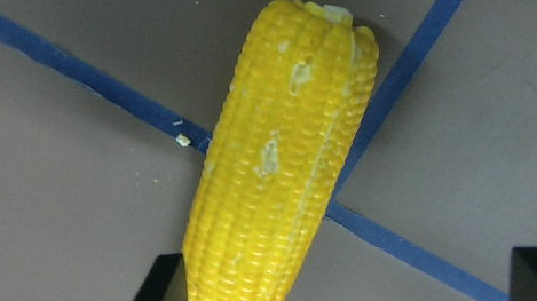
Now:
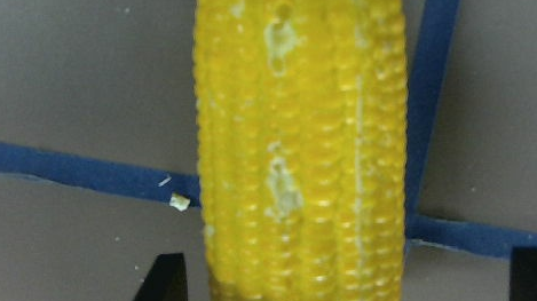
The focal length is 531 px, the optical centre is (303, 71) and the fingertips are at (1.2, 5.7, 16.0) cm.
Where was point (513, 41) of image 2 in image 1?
[436, 114]
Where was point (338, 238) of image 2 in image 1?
[290, 198]
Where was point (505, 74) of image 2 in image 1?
[423, 133]
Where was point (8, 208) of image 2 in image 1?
[64, 103]
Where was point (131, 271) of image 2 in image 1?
[132, 176]
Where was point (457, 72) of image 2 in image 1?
[394, 121]
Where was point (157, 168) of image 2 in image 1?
[175, 112]
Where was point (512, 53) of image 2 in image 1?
[433, 121]
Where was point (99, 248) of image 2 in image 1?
[116, 152]
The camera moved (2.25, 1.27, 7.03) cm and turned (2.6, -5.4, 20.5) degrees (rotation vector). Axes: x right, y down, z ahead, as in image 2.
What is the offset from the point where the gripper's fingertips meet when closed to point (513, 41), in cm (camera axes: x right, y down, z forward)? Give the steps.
Match in image 1: (436, 114)
Lens distortion: small
Corrected for the turn = (436, 114) rotated by (-2.6, 5.4, -20.5) degrees = (501, 79)
Parallax in y = 79 - 41 = 38 px
Pixels from centre = 79 - 71 = 8 px
Depth = (focal length × move down - pixels from centre × move ahead) / parallax = (531 × 1.27 - 8 × 7.03) / 38 = (674.37 - 56.24) / 38 = 618.13 / 38 = 16.3 cm
Right of the camera = (x - centre x) × depth / focal length = (513 - 303) × 16.3 / 531 = 6.4 cm
Down from the camera = (y - centre y) × depth / focal length = (41 - 71) × 16.3 / 531 = -0.9 cm
Offset = (right, down, depth) - fingertips = (6.4, -0.9, 16.3) - (1.2, 5.7, 16.0) = (5.2, -6.6, 0.3) cm
Would closing now pinch that exact spot? no
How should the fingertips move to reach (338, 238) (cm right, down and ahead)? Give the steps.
Match in image 1: (290, 198)
Lens distortion: small
Corrected for the turn = (290, 198) rotated by (-2.6, 5.4, -20.5) degrees = (390, 212)
Parallax in x = 390 - 338 = 52 px
Pixels from centre = 390 - 303 = 87 px
Depth = (focal length × move right - pixels from centre × move ahead) / parallax = (531 × 2.25 - 87 × 7.03) / 52 = (1194.75 - 611.61) / 52 = 583.14 / 52 = 11.2 cm
Right of the camera = (x - centre x) × depth / focal length = (338 - 303) × 11.2 / 531 = 0.7 cm
Down from the camera = (y - centre y) × depth / focal length = (238 - 71) × 11.2 / 531 = 3.5 cm
Offset = (right, down, depth) - fingertips = (0.7, 3.5, 11.2) - (1.2, 5.7, 16.0) = (-0.5, -2.2, -4.8) cm
Would closing now pinch that exact spot? no
